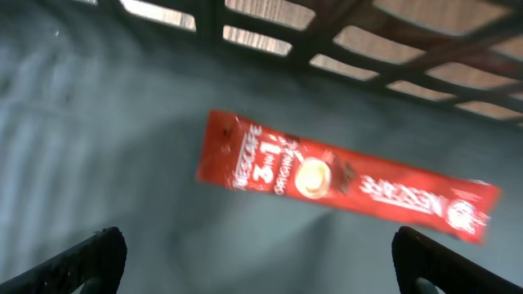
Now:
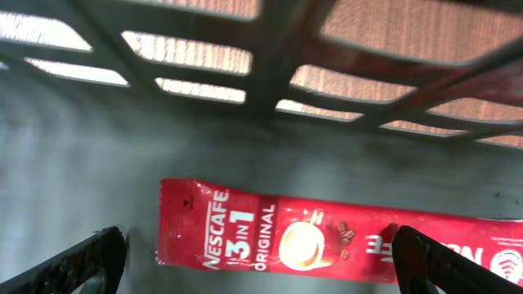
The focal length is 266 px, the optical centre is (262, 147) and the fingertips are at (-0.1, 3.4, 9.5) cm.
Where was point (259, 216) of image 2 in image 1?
[284, 150]
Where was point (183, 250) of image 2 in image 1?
[218, 170]
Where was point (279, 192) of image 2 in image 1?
[298, 136]
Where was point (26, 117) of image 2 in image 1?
[99, 50]
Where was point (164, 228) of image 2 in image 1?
[205, 150]
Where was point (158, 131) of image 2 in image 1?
[208, 74]
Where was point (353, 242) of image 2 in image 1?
[352, 181]
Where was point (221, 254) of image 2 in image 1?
[249, 177]
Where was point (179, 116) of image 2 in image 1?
[227, 62]
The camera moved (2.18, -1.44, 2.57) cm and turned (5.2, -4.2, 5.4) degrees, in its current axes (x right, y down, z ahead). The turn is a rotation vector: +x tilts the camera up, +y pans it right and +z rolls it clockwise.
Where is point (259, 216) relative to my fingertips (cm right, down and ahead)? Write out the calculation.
In image 1: (284, 150)
Lens distortion: small
With the camera's turn undone = (284, 150) rotated by (-5.2, 4.2, -5.4) degrees = (305, 171)
Parallax in x = 305 − 259 = 46 px
Pixels from centre = 305 − 262 = 43 px
Depth = (focal length × move right − pixels from centre × move ahead) / parallax = (266 × 2.18 − 43 × 2.57) / 46 = (579.88 − 110.51) / 46 = 469.37 / 46 = 10.2 cm
Right of the camera = (x − centre x) × depth / focal length = (259 − 262) × 10.2 / 266 = -0.1 cm
Down from the camera = (y − centre y) × depth / focal length = (216 − 147) × 10.2 / 266 = 2.6 cm
From the fingertips = (right, down, depth) − fingertips = (-0.1, 2.6, 10.2) − (-0.1, 3.4, 9.5) = (0.0, -0.8, 0.7) cm
Would closing now pinch that exact spot? maybe
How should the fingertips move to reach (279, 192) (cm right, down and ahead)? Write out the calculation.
In image 1: (298, 136)
Lens distortion: small
With the camera's turn undone = (298, 136) rotated by (-5.2, 4.2, -5.4) degrees = (318, 156)
Parallax in x = 318 − 279 = 39 px
Pixels from centre = 318 − 262 = 56 px
Depth = (focal length × move right − pixels from centre × move ahead) / parallax = (266 × 2.18 − 56 × 2.57) / 39 = (579.88 − 143.92) / 39 = 435.96 / 39 = 11.2 cm
Right of the camera = (x − centre x) × depth / focal length = (279 − 262) × 11.2 / 266 = 0.7 cm
Down from the camera = (y − centre y) × depth / focal length = (192 − 147) × 11.2 / 266 = 1.9 cm
From the fingertips = (right, down, depth) − fingertips = (0.7, 1.9, 11.2) − (-0.1, 3.4, 9.5) = (0.8, -1.5, 1.7) cm
Would closing now pinch that exact spot? no
